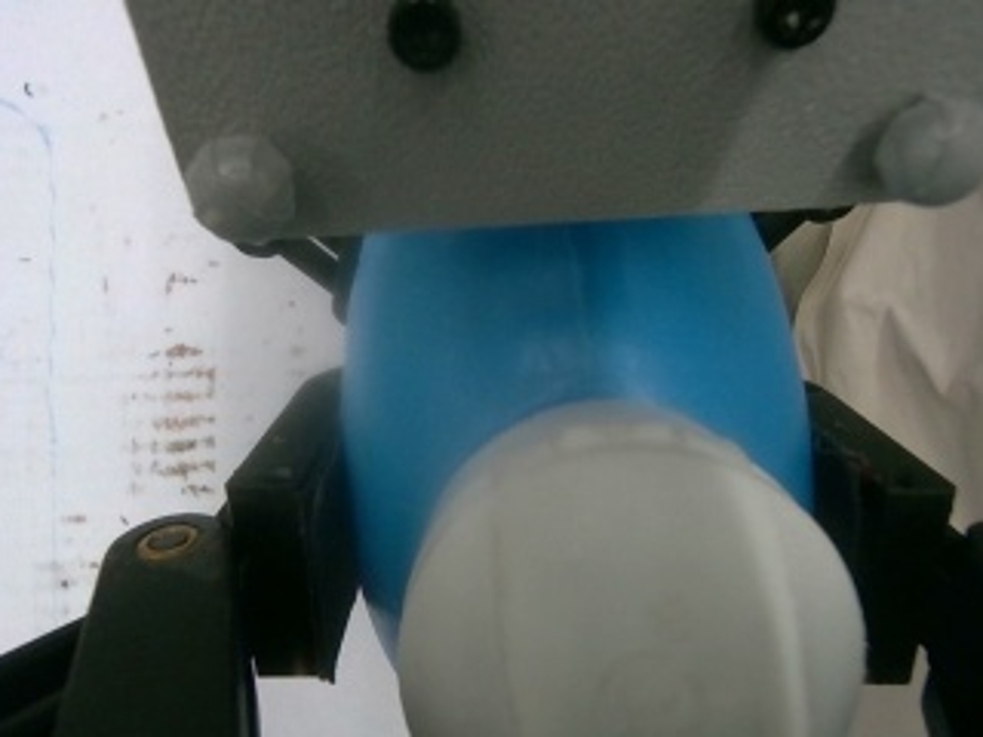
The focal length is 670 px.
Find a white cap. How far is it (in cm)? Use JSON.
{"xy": [634, 603], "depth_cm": 5.2}
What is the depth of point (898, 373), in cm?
39.2
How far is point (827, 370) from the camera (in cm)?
41.7
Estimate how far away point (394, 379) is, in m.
0.078
